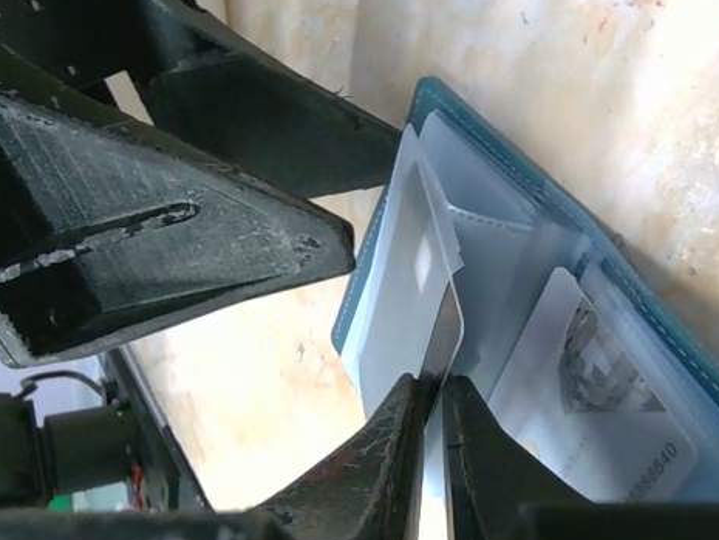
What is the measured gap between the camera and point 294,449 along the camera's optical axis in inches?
12.14

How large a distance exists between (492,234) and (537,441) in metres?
0.05

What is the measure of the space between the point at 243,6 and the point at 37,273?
0.19 m

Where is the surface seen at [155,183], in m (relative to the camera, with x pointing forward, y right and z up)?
(0.151, -0.043, 0.018)

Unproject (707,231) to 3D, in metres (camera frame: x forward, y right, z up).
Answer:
(0.121, 0.067, 0.008)

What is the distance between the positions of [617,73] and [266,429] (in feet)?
0.83

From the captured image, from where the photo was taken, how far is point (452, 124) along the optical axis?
18.0cm

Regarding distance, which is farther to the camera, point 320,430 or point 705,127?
point 320,430

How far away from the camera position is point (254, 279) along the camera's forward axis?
0.16 metres

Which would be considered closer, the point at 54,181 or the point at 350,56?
the point at 54,181

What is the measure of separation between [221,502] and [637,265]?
343mm

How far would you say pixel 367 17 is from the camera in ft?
0.73

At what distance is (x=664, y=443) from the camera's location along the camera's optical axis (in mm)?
109

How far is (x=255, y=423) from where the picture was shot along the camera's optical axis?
348mm

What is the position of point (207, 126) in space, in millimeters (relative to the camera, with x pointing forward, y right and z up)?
(209, -44, 43)

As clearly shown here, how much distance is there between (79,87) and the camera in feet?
0.66

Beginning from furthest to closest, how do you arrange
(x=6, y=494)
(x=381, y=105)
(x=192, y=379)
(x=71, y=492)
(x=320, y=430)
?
1. (x=71, y=492)
2. (x=6, y=494)
3. (x=192, y=379)
4. (x=320, y=430)
5. (x=381, y=105)

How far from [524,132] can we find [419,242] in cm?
3.8

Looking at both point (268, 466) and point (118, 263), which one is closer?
point (118, 263)

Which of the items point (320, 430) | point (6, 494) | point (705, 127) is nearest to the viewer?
point (705, 127)

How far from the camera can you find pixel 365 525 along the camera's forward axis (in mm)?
67

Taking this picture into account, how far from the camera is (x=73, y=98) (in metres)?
0.15

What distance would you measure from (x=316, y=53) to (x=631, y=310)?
17.2 centimetres
